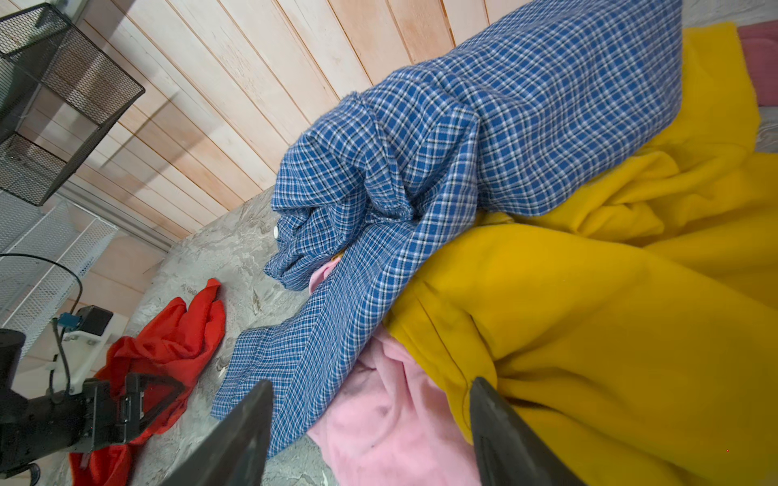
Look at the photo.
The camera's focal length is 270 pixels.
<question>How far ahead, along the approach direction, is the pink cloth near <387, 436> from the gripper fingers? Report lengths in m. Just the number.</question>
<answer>0.049</answer>
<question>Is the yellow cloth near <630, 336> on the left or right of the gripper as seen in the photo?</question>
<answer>right</answer>
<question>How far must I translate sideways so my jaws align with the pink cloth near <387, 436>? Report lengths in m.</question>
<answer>right by 0.014</answer>
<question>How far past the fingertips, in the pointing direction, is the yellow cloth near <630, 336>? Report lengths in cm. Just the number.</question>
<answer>2.1</answer>
